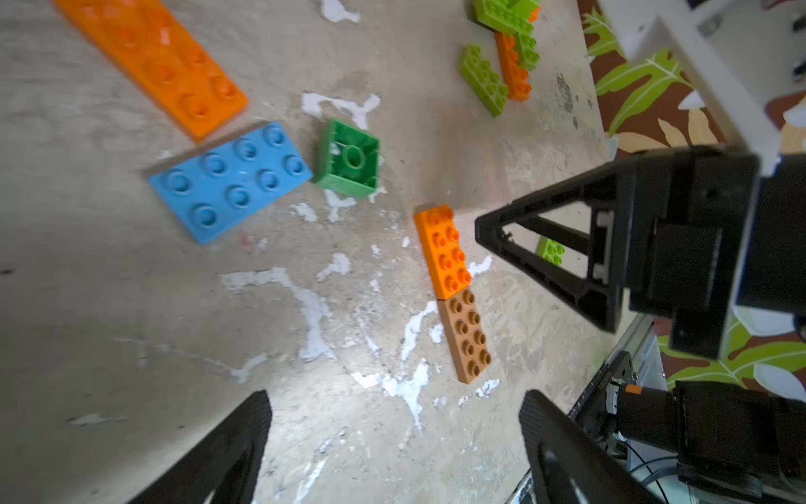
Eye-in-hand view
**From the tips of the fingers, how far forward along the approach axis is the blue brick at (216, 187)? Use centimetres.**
Still 6.4 centimetres.

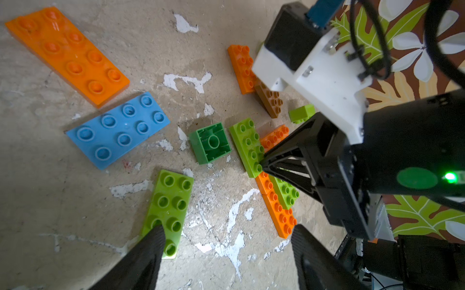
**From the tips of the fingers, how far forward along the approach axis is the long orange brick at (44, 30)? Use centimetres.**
Still 6.7 centimetres.

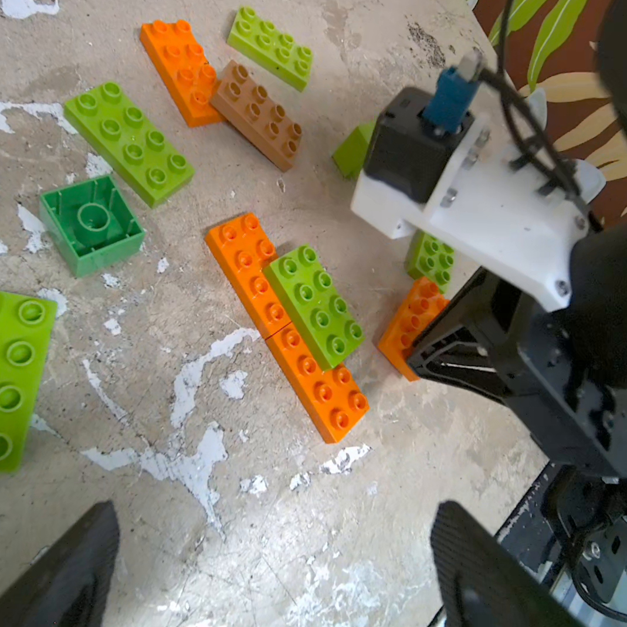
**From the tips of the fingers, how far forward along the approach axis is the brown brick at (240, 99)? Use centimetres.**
Still 20.4 centimetres.

